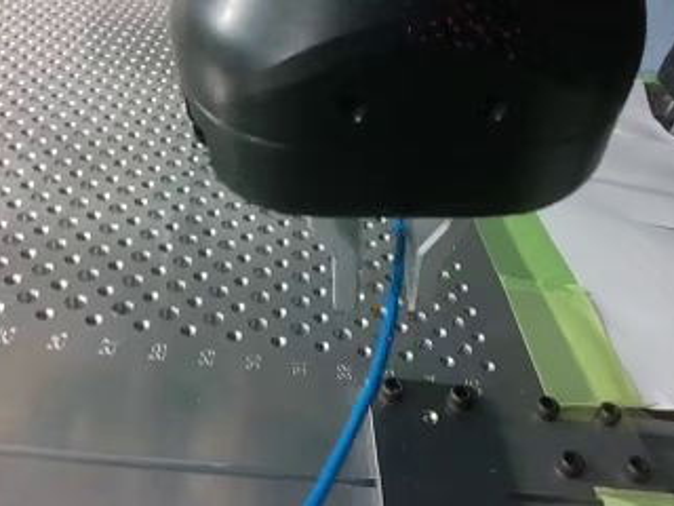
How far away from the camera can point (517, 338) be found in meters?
0.322

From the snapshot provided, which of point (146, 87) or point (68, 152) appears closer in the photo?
point (68, 152)

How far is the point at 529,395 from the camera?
289 mm

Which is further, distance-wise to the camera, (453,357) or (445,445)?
(453,357)

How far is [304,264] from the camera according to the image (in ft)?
1.111

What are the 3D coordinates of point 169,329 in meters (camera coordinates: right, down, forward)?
(-0.073, 0.034, 0.278)

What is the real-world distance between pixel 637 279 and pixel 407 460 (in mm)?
235

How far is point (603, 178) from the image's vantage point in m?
0.546

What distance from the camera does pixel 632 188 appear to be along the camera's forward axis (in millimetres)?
540

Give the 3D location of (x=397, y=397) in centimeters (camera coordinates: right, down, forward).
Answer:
(2.5, 5.9, 26.1)

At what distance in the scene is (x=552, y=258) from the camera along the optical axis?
39.7 centimetres

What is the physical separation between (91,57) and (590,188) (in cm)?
41.0

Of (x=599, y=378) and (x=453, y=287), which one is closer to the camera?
(x=599, y=378)

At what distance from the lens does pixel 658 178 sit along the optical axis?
23.05 inches

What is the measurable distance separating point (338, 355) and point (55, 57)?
36.0cm

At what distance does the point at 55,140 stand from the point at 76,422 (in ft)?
0.731

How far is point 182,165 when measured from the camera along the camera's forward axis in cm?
40.0

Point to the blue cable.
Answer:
(386, 317)
